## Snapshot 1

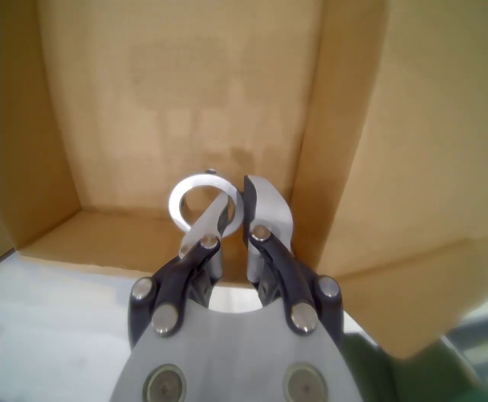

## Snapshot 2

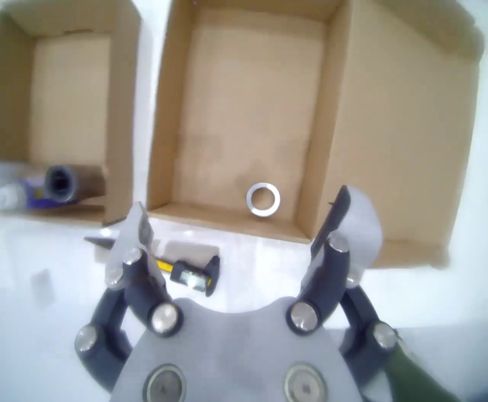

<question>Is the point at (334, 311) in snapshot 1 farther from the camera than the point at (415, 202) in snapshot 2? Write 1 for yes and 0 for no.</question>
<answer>0</answer>
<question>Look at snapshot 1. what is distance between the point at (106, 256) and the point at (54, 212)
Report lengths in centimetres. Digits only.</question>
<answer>7.1</answer>
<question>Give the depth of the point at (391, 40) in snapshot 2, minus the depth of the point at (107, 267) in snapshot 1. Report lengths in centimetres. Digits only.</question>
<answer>8.9</answer>
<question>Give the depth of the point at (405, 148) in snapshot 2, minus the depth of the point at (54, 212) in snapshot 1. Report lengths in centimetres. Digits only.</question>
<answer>8.5</answer>
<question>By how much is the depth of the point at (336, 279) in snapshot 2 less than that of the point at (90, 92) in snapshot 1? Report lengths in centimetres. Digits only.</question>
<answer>6.7</answer>
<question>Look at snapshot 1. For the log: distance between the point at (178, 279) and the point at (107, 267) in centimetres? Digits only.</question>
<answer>8.3</answer>
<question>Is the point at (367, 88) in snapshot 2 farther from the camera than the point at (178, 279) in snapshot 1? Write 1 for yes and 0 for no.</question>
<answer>1</answer>
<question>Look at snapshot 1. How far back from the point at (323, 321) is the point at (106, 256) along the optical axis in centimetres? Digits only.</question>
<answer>6.7</answer>
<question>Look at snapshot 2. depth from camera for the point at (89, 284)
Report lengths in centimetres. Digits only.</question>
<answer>32.0</answer>
